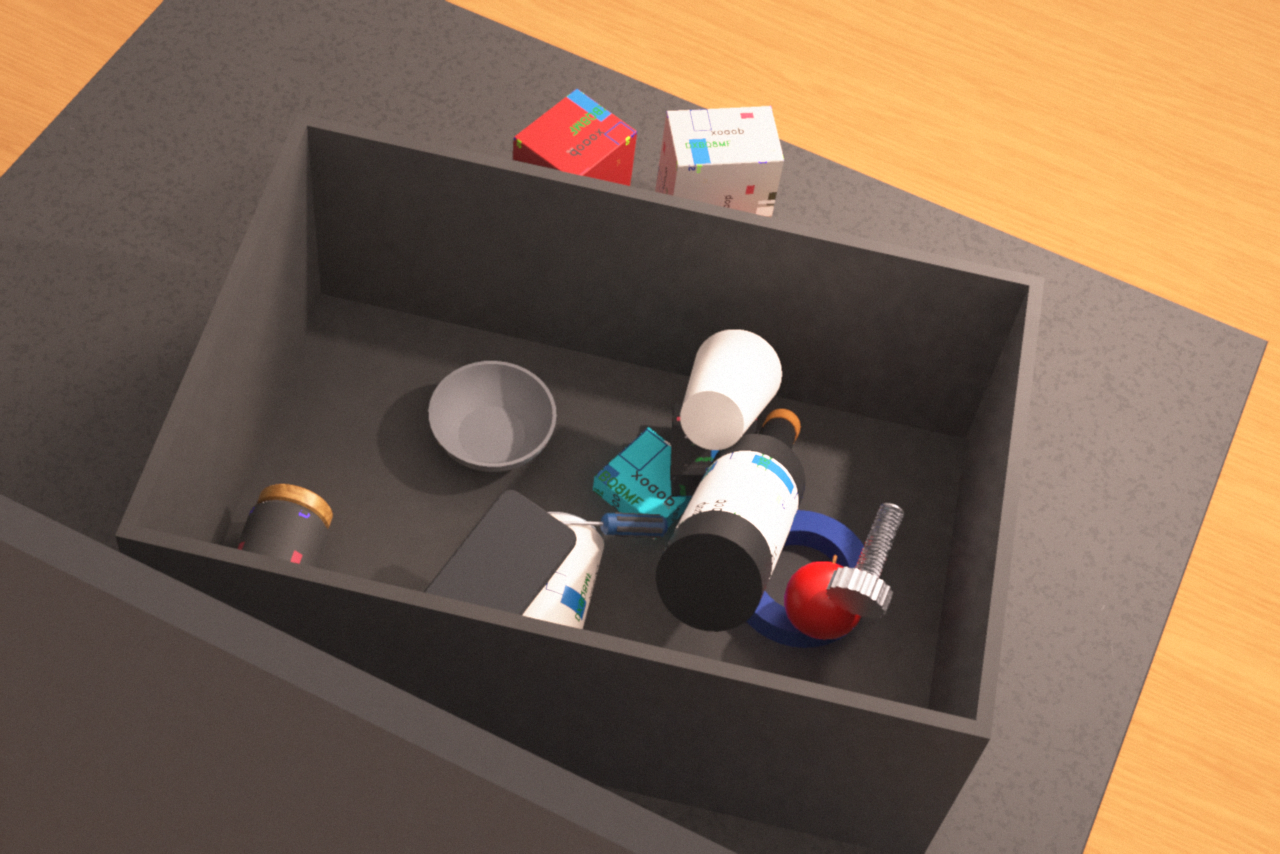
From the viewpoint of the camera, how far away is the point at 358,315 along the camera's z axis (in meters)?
1.672

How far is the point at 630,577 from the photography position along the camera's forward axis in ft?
5.086

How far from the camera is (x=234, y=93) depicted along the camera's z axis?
1.806 metres

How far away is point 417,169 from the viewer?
4.975 ft

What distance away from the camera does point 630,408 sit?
164.2cm

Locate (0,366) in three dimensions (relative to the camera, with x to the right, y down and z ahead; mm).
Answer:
(-541, -51, 1613)

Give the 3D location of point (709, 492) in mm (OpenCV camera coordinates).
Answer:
(50, 48, 1386)

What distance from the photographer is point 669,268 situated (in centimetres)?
155.1

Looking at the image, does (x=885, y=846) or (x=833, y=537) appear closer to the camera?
(x=885, y=846)

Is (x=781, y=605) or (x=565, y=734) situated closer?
(x=565, y=734)

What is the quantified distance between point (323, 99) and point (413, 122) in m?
0.089

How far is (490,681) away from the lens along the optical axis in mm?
1346

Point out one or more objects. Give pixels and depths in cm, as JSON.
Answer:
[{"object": "box", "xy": [641, 479], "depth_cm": 157.5}, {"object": "screwdriver", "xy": [629, 525], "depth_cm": 150.0}]

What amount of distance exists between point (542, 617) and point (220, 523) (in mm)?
275

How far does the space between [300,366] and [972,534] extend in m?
0.587

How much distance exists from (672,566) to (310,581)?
0.249 m

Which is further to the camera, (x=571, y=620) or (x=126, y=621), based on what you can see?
(x=571, y=620)

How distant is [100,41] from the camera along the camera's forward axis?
283.9 cm
